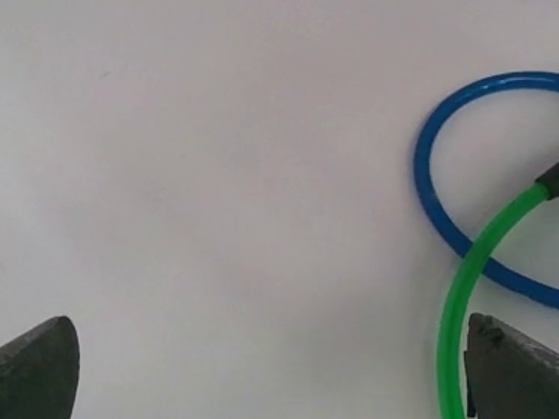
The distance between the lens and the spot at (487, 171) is 17.6 in.
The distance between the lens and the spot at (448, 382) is 14.2 in.
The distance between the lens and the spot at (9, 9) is 23.2 in.
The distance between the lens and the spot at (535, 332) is 15.0 in.
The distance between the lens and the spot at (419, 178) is 17.3 in.
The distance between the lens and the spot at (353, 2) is 21.7 in.
